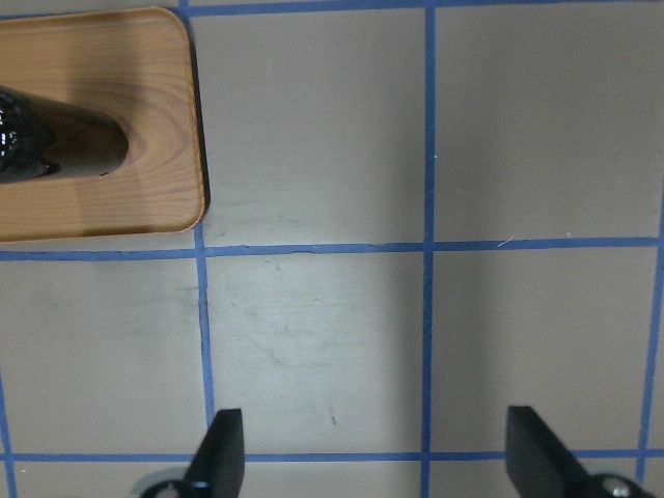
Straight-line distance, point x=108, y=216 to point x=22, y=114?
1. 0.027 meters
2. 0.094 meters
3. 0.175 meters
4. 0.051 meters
3

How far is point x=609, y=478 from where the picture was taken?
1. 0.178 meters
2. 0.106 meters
2

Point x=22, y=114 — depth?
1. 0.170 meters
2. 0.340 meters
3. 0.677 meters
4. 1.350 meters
2

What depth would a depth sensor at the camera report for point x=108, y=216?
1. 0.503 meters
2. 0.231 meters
1

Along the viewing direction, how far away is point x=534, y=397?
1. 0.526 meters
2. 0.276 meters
1

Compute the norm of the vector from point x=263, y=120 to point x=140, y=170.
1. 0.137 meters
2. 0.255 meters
1

